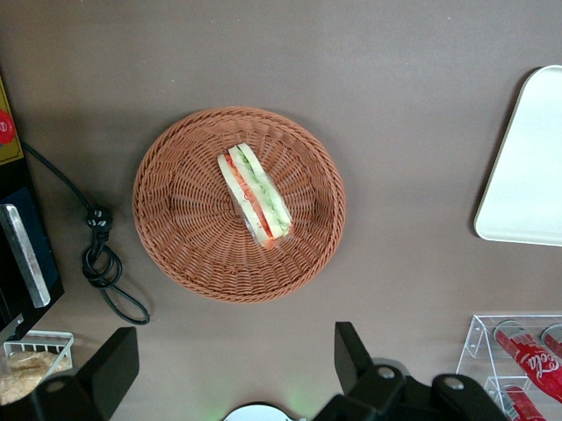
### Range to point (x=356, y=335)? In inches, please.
I'd say 5.3 in.

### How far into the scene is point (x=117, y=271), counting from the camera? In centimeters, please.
55.9 cm.

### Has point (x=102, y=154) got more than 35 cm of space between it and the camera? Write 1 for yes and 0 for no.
1

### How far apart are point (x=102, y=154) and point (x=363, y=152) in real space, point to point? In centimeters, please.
approx 38.2 cm

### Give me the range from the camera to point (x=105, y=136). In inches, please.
Estimated at 18.9 in.

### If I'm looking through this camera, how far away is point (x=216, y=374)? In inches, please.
Point (x=216, y=374) sits about 26.1 in away.

